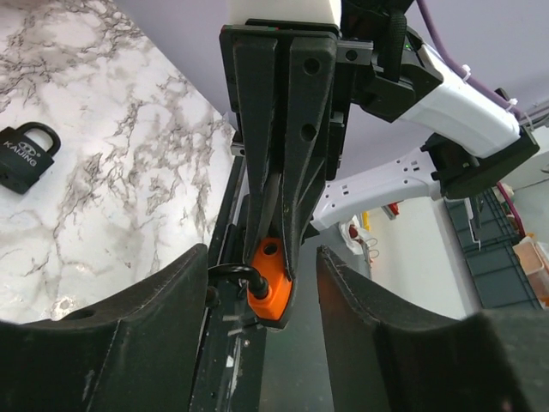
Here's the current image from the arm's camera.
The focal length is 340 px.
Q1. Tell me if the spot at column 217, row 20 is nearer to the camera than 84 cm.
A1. yes

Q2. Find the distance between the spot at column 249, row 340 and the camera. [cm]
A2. 53.0 cm

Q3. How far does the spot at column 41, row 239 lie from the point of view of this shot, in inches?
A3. 13.6 in

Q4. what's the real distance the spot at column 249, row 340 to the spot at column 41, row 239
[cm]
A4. 32.4 cm

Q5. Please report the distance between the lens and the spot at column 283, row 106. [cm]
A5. 17.9 cm

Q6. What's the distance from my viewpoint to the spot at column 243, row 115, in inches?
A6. 7.1 in

